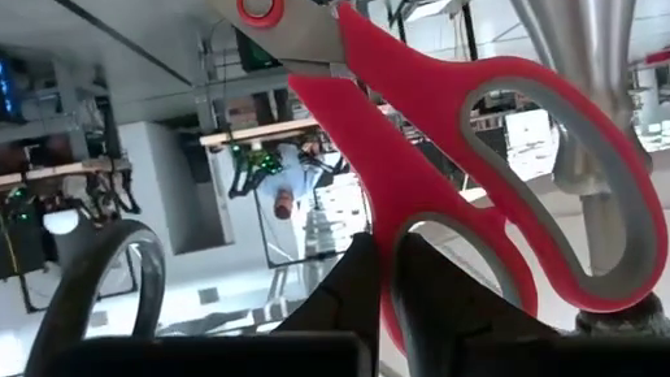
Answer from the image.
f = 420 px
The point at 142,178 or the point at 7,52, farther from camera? The point at 142,178.
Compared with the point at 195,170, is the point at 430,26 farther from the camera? Nope.
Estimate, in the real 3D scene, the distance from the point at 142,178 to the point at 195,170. Roughly 2.0 feet.
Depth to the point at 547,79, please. Roughly 0.3 feet.
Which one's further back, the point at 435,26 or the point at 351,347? The point at 435,26.
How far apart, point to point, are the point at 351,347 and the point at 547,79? Roughly 0.3 feet.
